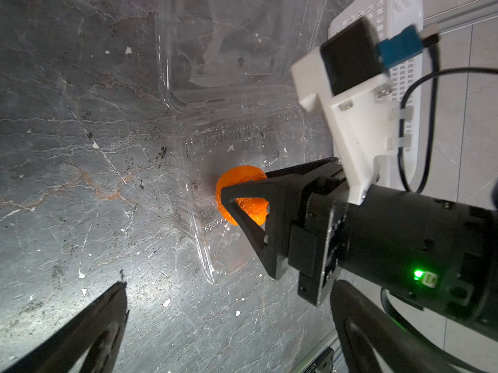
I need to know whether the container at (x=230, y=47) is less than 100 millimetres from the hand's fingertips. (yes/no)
No.
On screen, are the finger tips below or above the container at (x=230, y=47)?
Below.
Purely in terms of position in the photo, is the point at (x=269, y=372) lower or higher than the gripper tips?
Lower.
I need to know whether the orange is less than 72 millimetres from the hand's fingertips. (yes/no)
No.
